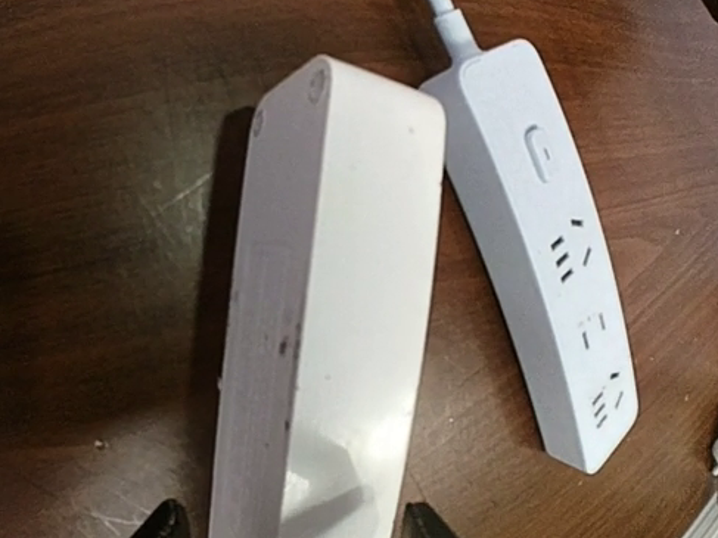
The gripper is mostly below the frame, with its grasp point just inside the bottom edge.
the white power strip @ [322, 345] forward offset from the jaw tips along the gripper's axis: 0.7 inches
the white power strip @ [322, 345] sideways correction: 0.2 inches to the right
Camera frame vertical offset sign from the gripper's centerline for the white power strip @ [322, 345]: up
